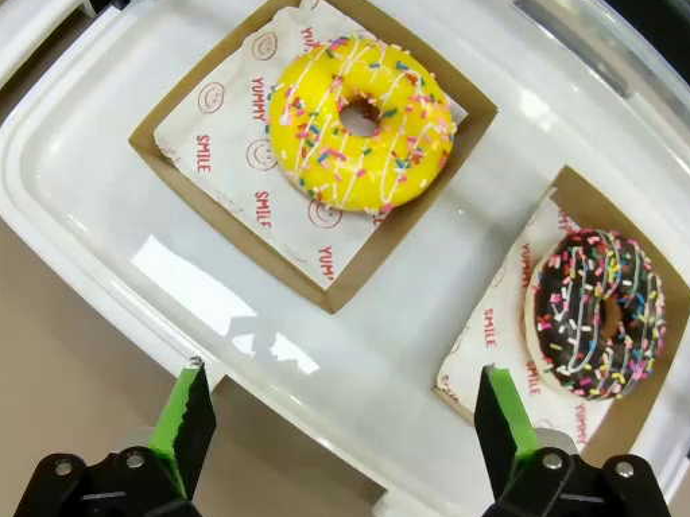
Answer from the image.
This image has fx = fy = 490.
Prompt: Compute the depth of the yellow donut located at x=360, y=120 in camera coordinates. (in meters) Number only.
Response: 0.245

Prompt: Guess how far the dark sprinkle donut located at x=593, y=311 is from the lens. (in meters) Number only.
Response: 0.229

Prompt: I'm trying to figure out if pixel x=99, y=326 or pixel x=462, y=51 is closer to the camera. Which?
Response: pixel x=99, y=326

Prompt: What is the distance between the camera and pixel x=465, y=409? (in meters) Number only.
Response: 0.240

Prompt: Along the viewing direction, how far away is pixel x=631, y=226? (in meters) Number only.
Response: 0.246

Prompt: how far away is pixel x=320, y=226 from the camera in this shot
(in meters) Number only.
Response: 0.247

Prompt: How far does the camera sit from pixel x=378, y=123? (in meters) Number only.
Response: 0.243

